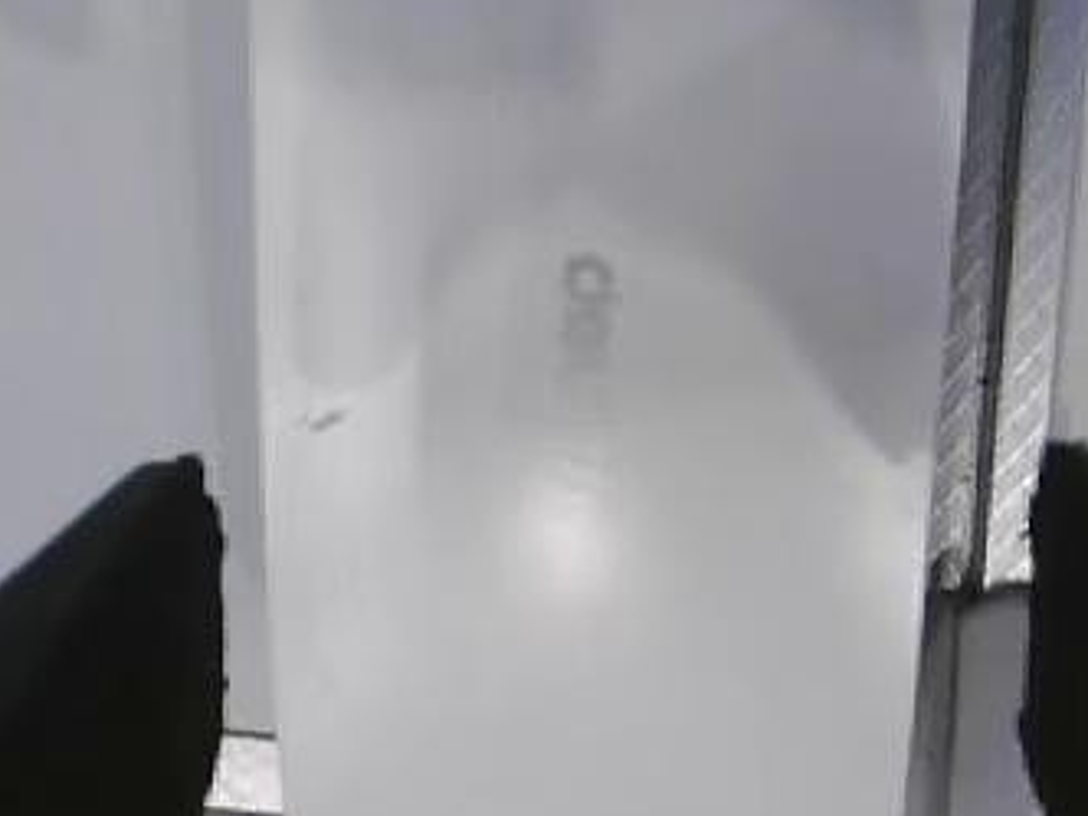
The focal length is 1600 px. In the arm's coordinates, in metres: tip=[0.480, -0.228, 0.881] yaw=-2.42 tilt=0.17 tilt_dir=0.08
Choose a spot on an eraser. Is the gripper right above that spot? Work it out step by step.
Eraser: pixel (611, 247)
Spot straight below the gripper: (656, 379)
Gap right in the image ≈ -0.005 m
Gap up in the image ≈ 0.012 m
Image right, in the arm's axes = (cos(yaw), sin(yaw)) = (cos(-2.42), sin(-2.42)) = (-0.751, -0.661)
Image up, in the arm's axes = (-sin(yaw), cos(yaw)) = (0.661, -0.751)
Move = gap right * image right + gap up * image up = -0.005 * (-0.751, -0.661) + 0.012 * (0.661, -0.751) = (0.012, -0.006) m
Goal = tip + move = (0.480, -0.228) + (0.012, -0.006) = (0.492, -0.234) m
Distance to move = sqrt(0.012^2 + (-0.006)^2) = 0.013 m
Lined up (within 0.02 m)? 0.013 < 0.02, so yes
